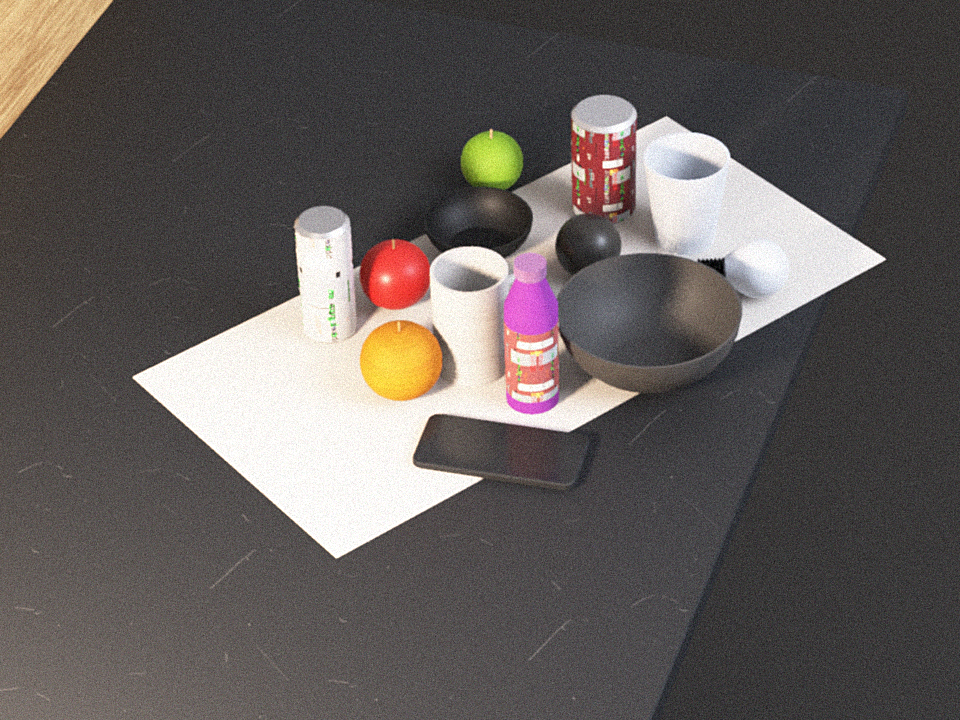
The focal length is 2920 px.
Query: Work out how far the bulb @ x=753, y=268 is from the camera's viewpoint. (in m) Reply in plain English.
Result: I'd estimate 2.87 meters.
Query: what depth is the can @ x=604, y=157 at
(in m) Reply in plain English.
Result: 2.95 meters from the camera.
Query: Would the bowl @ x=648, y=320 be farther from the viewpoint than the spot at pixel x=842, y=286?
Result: no
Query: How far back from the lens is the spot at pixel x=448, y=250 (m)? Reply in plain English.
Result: Roughly 2.93 meters.
